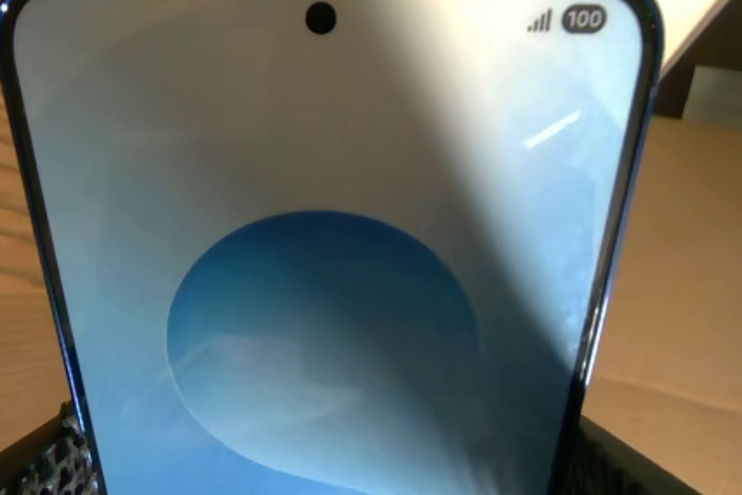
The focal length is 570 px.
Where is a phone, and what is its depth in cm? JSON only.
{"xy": [329, 141], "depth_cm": 6.9}
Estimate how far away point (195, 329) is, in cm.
7.9
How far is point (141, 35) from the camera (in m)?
0.07
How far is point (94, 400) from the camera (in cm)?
8.4
